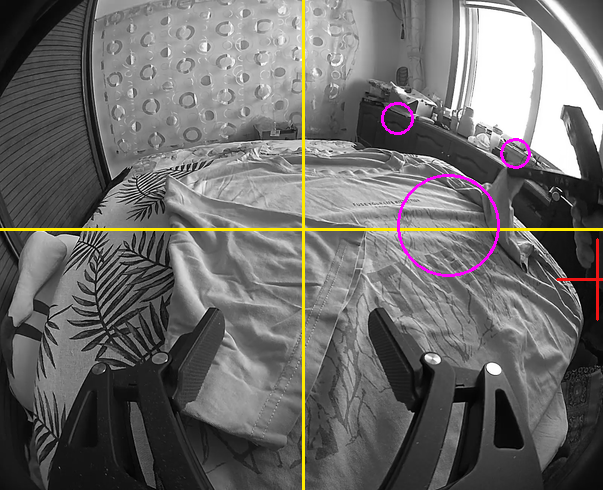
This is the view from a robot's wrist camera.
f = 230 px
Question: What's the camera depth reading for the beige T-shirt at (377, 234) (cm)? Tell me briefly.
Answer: Close to 21.2 cm.

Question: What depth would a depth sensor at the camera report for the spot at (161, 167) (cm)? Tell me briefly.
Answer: About 94.3 cm.

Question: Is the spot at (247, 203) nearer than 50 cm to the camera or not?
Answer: yes

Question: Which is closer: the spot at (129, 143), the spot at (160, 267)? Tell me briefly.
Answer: The spot at (160, 267) is nearer.

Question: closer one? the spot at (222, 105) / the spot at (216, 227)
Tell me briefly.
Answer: The spot at (216, 227) is closest.

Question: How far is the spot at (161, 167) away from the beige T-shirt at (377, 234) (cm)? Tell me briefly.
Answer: 110.4 cm

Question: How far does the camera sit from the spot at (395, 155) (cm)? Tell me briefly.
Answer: Roughly 36.2 cm from the viewpoint.

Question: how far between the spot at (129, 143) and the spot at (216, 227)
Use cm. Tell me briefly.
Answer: Straight line: 207.7 cm.

